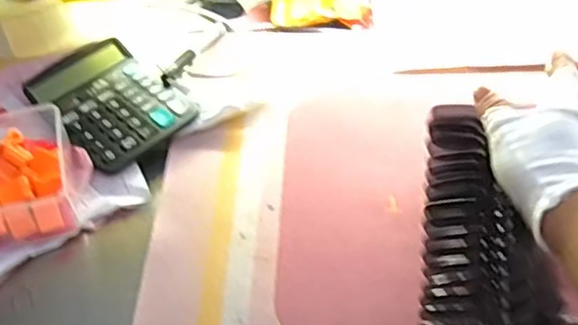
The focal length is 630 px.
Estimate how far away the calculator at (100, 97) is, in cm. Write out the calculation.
Edges: (64, 56), (154, 148)
True size ≈ 13.0 cm
Size in pixels = √((154 - 64)² + (148 - 56)²) = 129 px
Distance = focal length × true size / size in pixels = 630 × 13.0 / 129 = 63.5 cm
